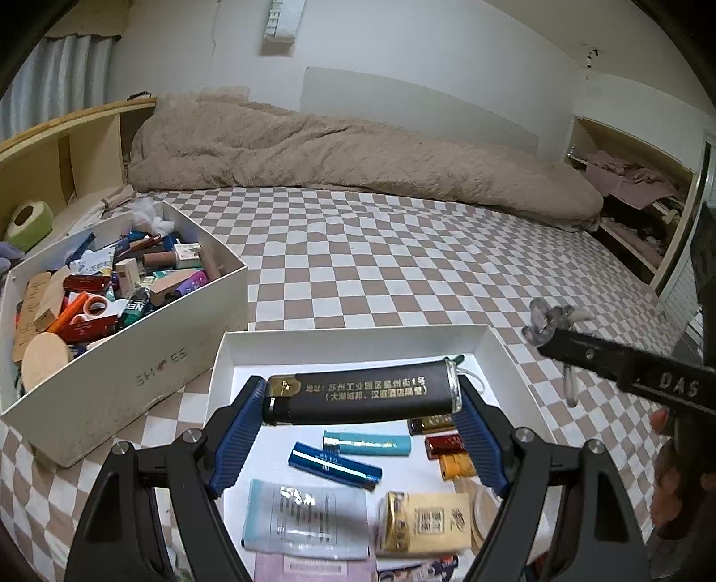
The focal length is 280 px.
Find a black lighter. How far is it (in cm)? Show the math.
Position in the image: (365, 399)
Edge pixels: (358, 369), (363, 423)
Size in pixels = √((363 − 358)² + (423 − 369)²) = 54 px
Physical size ≈ 2.1 cm
Distance from the camera = focal length × physical size ÷ size in pixels = 280 × 2.1 ÷ 54 = 10.9 cm
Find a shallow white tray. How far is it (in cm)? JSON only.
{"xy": [358, 336], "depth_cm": 29.3}
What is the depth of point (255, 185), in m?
0.704
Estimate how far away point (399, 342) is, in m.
0.309
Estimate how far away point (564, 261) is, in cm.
65.9
